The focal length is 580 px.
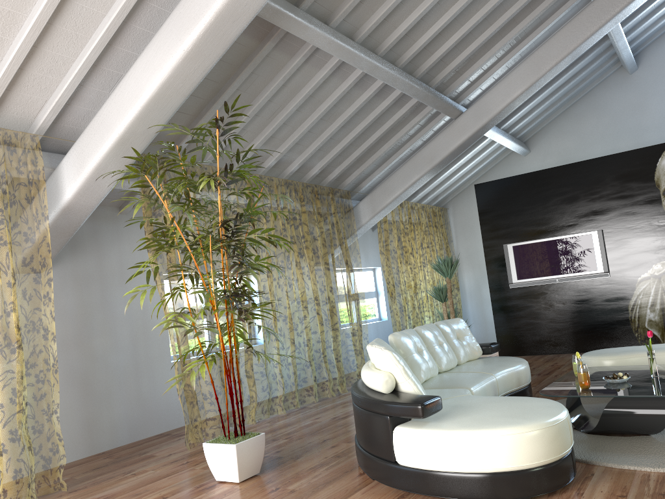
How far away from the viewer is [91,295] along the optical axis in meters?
5.36

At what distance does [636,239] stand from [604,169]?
3.35ft

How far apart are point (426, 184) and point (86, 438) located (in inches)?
251

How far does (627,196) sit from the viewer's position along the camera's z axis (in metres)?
7.59

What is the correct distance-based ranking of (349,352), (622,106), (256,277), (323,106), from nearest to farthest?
(256,277)
(323,106)
(622,106)
(349,352)

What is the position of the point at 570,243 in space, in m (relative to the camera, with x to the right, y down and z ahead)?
(3.28, -0.08, 7.93)

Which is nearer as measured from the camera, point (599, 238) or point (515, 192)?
point (599, 238)

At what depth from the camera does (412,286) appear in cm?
1936

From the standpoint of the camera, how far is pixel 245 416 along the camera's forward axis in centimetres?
909

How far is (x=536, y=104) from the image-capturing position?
8.89 meters

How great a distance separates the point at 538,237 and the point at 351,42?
4486 millimetres

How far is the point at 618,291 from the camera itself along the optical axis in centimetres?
764

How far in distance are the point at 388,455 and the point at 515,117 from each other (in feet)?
22.4

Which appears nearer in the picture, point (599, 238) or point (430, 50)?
point (430, 50)

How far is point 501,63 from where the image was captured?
7107 millimetres

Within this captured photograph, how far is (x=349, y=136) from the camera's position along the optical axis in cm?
680

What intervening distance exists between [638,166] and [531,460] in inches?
235

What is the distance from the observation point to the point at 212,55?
149 inches

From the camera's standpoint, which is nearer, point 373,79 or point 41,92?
point 41,92

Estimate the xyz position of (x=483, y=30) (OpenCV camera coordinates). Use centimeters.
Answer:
(166, -240, 631)

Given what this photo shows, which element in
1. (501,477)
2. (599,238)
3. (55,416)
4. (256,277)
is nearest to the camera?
(501,477)

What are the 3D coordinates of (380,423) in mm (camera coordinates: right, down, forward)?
(274, 1001, 3306)

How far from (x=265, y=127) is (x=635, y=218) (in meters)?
5.01
